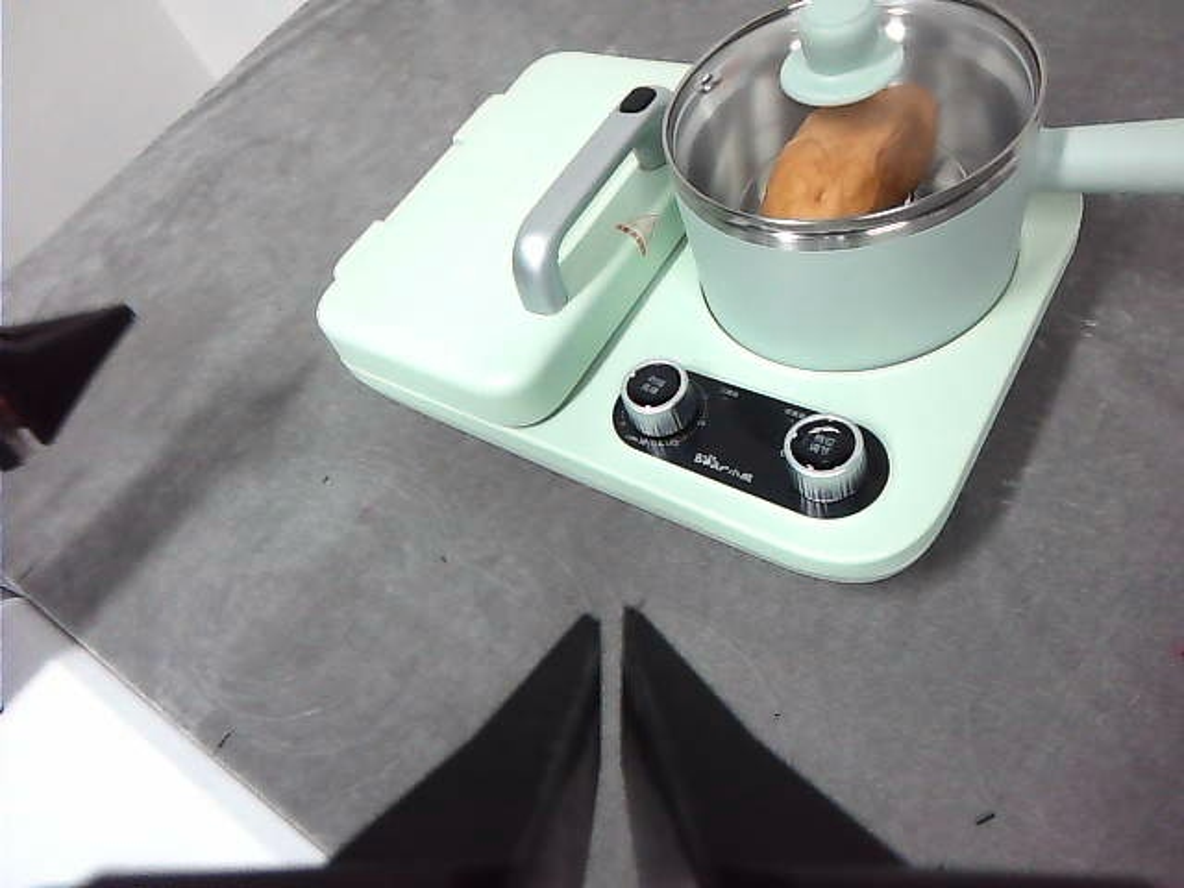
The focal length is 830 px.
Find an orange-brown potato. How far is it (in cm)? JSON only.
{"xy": [851, 154], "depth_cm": 35.1}
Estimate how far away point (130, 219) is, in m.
0.76
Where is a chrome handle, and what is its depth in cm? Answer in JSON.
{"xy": [574, 204], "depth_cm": 40.2}
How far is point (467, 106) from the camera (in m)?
0.71
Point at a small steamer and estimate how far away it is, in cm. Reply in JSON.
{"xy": [851, 278], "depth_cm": 33.8}
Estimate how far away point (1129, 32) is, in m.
0.54
